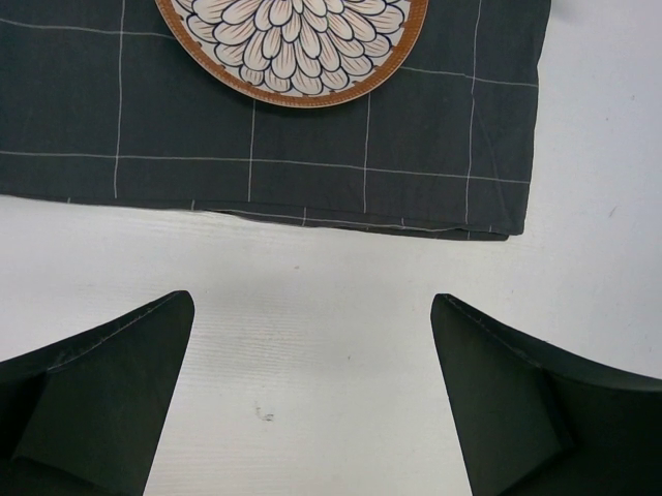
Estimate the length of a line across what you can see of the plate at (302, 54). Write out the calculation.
Actual size ≈ 16.0 cm
Edges: (190, 53), (408, 53)
Size in pixels = 408 - 190 = 218 px
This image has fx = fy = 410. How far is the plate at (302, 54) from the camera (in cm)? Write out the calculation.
Depth = focal length · actual size / size in pixels = 410 · 16.0 / 218 = 30.1 cm
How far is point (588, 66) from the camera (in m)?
0.389
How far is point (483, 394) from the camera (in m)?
0.101
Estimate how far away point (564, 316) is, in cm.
40.6
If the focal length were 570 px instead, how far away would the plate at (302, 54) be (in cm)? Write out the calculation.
Depth = focal length · actual size / size in pixels = 570 · 16.0 / 218 = 41.8 cm
